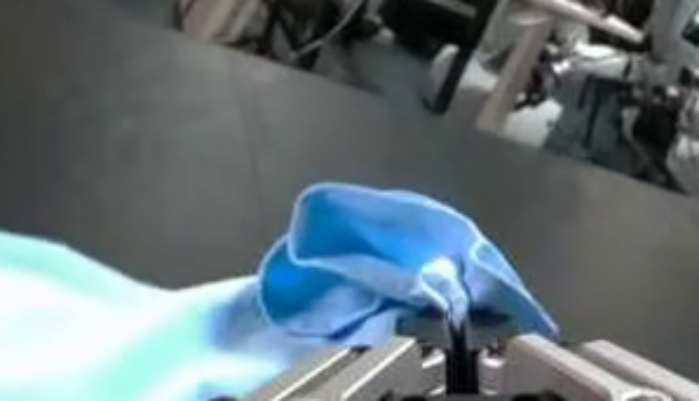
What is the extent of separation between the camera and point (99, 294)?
0.29 metres

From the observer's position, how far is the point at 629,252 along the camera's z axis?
556 mm

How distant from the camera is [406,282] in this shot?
251 mm

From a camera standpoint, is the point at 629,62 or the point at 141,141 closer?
the point at 141,141

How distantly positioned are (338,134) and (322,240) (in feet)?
0.89

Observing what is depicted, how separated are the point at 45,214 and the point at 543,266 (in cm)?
28.7

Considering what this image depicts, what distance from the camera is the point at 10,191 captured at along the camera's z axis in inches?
13.53

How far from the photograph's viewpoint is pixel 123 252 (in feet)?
1.11

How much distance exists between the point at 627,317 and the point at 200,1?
2541 mm

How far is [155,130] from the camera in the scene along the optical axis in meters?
0.43

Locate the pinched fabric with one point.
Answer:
(390,268)

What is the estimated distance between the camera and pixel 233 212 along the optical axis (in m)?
0.39

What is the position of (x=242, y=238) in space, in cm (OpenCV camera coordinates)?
(-5.0, 1.7, 38.0)

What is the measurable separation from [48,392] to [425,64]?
3619 millimetres

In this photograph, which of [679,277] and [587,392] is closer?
[587,392]

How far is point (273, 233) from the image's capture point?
0.39 meters

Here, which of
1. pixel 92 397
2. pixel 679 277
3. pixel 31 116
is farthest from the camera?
pixel 679 277

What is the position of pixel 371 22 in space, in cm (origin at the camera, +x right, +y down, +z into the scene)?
(12.0, -91.8, 392.2)
